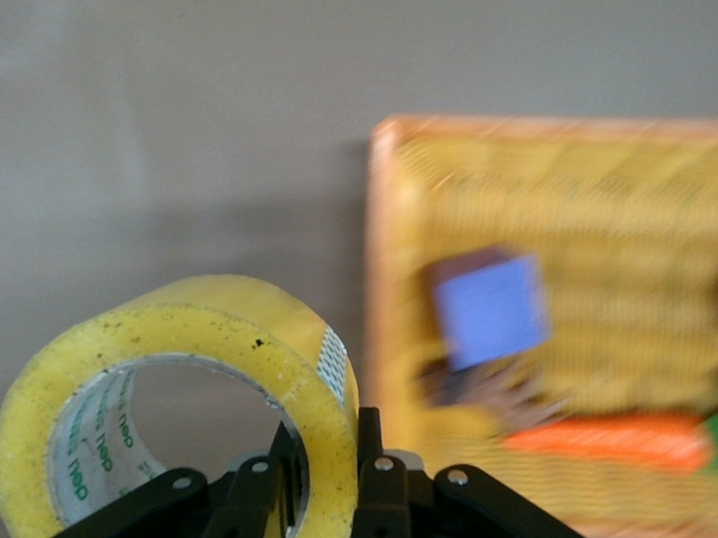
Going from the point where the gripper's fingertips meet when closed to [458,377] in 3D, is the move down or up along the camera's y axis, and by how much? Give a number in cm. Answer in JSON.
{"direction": "down", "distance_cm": 2.4}

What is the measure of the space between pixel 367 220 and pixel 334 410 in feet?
0.793

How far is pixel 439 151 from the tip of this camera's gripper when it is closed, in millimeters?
200

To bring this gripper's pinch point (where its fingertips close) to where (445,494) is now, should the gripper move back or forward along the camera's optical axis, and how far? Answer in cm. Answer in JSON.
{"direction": "back", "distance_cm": 6.0}

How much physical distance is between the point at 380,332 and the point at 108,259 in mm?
252

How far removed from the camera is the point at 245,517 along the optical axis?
0.291 feet

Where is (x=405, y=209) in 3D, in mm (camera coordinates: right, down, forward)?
(32, -45, 316)

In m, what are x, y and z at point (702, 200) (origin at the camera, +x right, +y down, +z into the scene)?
(0.260, -0.054, 0.327)

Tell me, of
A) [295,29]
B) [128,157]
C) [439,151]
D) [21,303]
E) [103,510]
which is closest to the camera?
[103,510]

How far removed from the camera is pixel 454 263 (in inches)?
12.67

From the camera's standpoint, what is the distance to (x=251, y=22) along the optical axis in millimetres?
334

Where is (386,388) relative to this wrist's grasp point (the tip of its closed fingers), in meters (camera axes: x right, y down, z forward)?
(0.028, 0.023, 0.140)

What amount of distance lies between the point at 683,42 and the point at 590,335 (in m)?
0.228

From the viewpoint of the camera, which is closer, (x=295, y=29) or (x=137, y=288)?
(x=295, y=29)

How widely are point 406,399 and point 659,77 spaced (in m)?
0.307

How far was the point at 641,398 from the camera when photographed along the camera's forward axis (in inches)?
14.11

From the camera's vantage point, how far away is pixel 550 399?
1.166 feet

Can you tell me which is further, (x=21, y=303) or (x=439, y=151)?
(x=21, y=303)

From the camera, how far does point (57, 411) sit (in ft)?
0.396

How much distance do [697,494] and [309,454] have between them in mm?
363

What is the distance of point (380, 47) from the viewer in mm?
329

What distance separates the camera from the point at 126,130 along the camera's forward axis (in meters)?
0.355

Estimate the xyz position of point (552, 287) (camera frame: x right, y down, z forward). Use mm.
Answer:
(153, 14, 348)

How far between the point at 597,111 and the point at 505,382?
8.66 inches

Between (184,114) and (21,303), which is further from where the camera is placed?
(21,303)

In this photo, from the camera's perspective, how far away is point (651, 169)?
0.298m

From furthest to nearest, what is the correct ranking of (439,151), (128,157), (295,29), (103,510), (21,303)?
(21,303) → (128,157) → (295,29) → (439,151) → (103,510)
